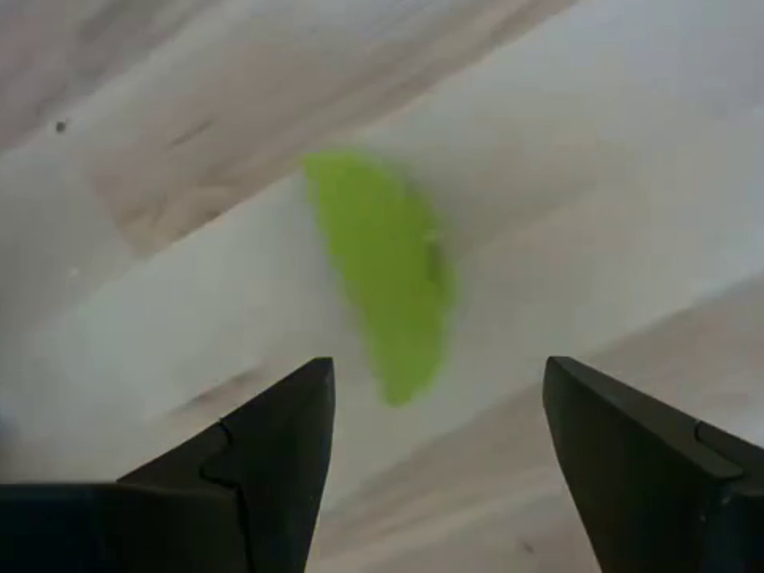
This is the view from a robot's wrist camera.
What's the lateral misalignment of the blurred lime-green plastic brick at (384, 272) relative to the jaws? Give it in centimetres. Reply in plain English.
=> Lining my fingers up with the blurred lime-green plastic brick at (384, 272) takes a sideways move of 1.5 cm left.
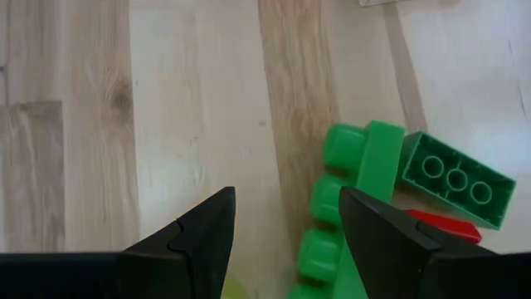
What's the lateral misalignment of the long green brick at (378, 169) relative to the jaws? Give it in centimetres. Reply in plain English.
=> Lining my fingers up with the long green brick at (378, 169) takes a sideways move of 4.9 cm right.
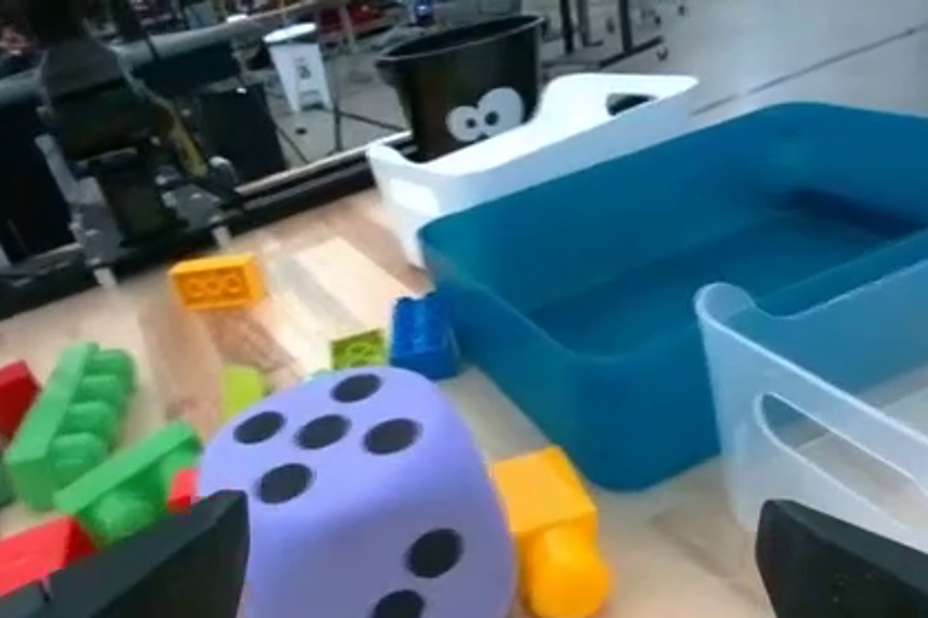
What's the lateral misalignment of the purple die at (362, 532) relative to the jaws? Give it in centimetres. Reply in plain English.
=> Lining my fingers up with the purple die at (362, 532) takes a sideways move of 3.1 cm left.
